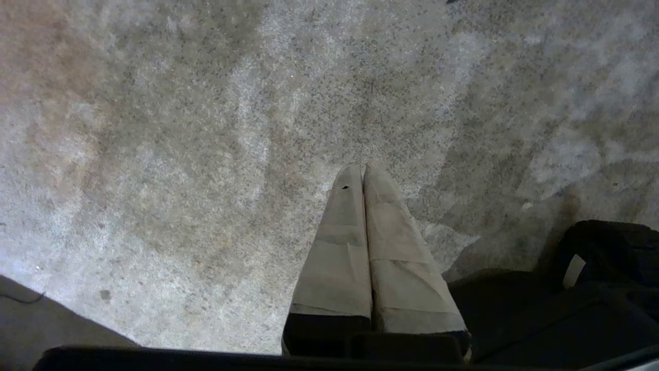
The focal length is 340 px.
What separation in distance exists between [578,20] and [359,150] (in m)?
0.278

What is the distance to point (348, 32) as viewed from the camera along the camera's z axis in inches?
14.88

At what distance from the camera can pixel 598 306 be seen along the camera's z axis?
27.5 cm

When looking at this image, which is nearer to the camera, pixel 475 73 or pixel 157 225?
pixel 475 73

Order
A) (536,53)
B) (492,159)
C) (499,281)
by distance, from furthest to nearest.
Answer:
(499,281)
(492,159)
(536,53)

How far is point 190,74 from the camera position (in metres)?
0.406

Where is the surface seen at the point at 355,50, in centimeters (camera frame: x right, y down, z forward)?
(3.0, -16.2, 38.5)

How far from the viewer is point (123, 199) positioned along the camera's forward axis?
1.568 ft

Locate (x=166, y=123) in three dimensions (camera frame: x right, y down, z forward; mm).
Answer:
(-213, -86, 431)

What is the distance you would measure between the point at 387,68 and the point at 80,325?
662 mm

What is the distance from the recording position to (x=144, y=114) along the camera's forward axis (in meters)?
0.428

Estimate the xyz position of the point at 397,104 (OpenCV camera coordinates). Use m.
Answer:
(0.083, -0.104, 0.406)

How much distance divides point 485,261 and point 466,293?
0.067m

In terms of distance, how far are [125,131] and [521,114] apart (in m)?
0.504

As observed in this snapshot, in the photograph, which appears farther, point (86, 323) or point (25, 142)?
point (86, 323)

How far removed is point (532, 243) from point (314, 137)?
341 millimetres

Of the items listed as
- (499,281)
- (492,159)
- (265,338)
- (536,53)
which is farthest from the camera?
(265,338)

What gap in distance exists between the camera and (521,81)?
15.24 inches

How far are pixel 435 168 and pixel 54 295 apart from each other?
64.8cm

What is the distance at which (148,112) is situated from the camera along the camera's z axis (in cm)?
42.6

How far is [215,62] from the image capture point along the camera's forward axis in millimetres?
398

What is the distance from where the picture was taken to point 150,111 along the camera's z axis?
1.398 ft

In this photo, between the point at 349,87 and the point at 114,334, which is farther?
the point at 114,334
